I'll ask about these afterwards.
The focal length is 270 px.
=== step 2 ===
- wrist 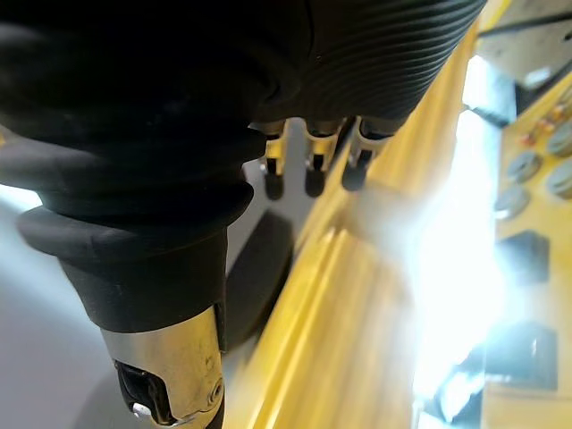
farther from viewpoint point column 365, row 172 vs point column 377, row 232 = point column 377, row 232
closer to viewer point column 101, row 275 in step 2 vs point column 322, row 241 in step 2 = point column 101, row 275 in step 2
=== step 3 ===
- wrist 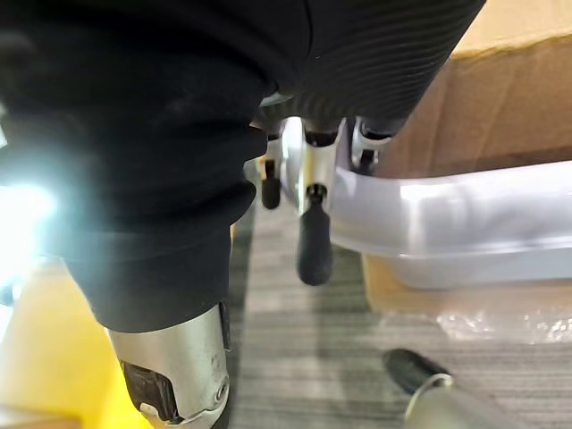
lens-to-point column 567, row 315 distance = 436 millimeters
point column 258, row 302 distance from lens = 625 millimeters
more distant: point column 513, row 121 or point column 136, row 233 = point column 513, row 121
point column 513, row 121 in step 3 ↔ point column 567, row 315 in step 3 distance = 485 millimeters
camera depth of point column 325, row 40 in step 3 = 63 millimeters
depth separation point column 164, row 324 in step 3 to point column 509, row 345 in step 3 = 386 millimeters
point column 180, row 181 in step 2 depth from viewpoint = 55 millimeters
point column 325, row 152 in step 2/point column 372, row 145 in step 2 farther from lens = point column 325, row 152 in step 2
